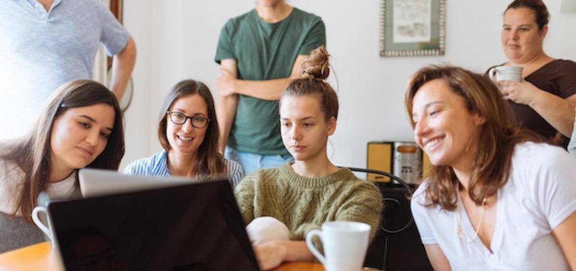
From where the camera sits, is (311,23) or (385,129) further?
(385,129)

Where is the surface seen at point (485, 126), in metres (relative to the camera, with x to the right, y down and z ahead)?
(0.49, -0.02, 1.29)

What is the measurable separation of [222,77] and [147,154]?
4.80 feet

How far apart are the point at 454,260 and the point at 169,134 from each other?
1.11 metres

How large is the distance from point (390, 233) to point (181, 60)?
2.33 m

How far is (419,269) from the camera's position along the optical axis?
8.92 feet

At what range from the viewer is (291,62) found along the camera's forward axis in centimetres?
237

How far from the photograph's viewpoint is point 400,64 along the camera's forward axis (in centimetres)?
318

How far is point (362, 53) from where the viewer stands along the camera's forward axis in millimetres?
3252

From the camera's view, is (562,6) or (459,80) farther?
(562,6)

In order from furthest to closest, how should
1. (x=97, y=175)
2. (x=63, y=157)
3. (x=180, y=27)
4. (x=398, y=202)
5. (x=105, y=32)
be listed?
(x=180, y=27) > (x=105, y=32) > (x=398, y=202) > (x=63, y=157) > (x=97, y=175)

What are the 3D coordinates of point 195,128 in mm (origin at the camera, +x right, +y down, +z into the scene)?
(-340, -24, 1925)

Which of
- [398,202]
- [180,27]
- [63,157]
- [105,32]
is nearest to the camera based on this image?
[63,157]

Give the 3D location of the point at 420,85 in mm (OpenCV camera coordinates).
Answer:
(342, -129, 1352)

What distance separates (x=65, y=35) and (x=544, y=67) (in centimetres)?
194

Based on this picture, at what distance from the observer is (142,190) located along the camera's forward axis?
782 mm

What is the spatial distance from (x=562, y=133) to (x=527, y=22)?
1.58 feet

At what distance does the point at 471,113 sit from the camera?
1.27 meters

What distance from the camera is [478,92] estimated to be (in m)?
1.27

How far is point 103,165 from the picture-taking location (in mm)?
1753

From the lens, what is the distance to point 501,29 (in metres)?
3.00

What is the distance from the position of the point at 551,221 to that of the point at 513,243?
10 cm

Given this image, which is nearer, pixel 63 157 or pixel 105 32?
pixel 63 157
